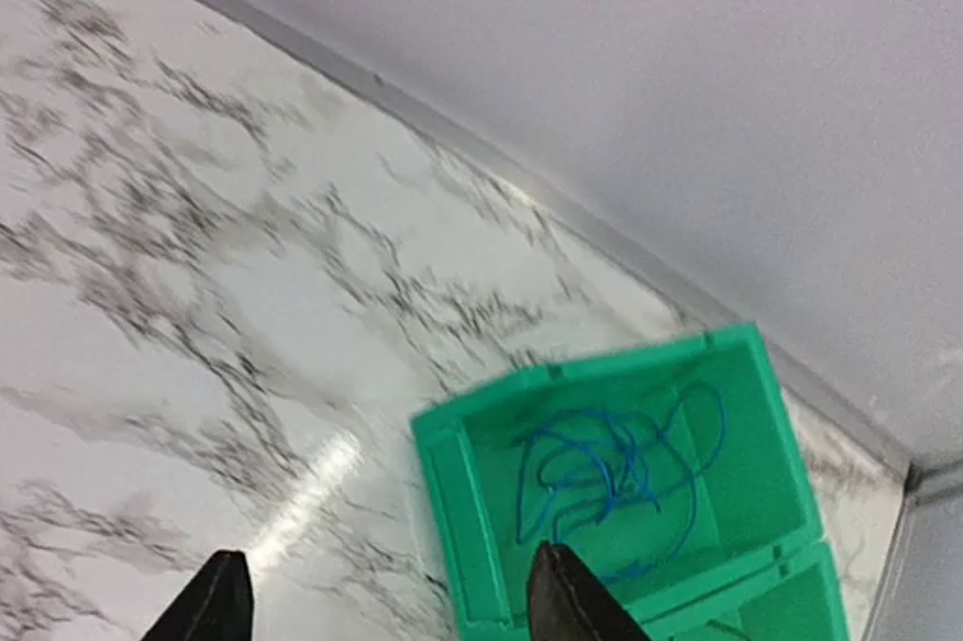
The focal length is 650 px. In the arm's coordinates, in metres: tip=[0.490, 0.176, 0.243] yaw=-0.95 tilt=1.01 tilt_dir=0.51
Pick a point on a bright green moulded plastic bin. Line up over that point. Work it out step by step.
Bright green moulded plastic bin: at (758, 511)
Where the gripper would land: (315, 601)
Offset right in the image ≈ 0.226 m
Offset up in the image ≈ 0.026 m
Image right, in the arm's axes = (cos(yaw), sin(yaw)) = (cos(-0.95), sin(-0.95)) = (0.582, -0.813)
Image up, in the arm's axes = (-sin(yaw), cos(yaw)) = (0.813, 0.582)
Move = offset right × image right + offset up × image up = 0.226 × (0.582, -0.813) + 0.026 × (0.813, 0.582) = (0.153, -0.169) m
Goal = tip + move = (0.490, 0.176) + (0.153, -0.169) = (0.643, 0.007) m
Distance to move = √(0.153² + (-0.169)²) = 0.228 m
Already lined up (within 0.02 m)? 0.228 ≥ 0.02, so no
